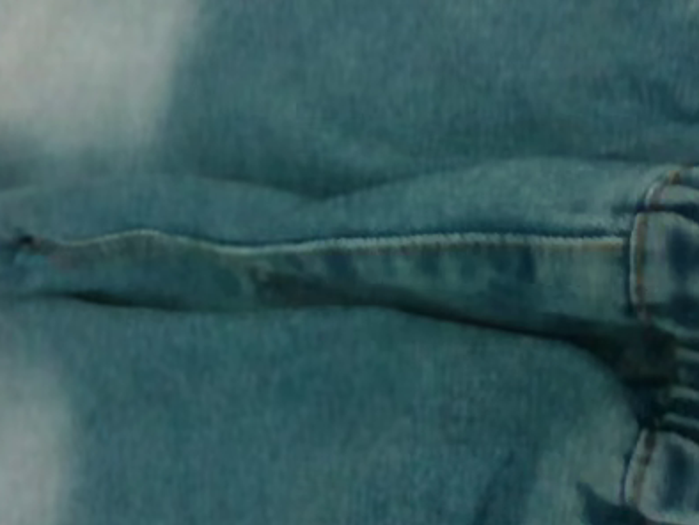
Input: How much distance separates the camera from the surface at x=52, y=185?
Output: 13.9 inches
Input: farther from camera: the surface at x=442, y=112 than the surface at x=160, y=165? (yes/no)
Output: no
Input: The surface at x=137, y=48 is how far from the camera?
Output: 15.2 inches
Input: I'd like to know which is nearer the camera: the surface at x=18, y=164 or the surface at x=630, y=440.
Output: the surface at x=630, y=440
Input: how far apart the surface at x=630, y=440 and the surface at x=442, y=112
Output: 4.4 inches
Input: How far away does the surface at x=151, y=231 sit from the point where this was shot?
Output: 12.6 inches
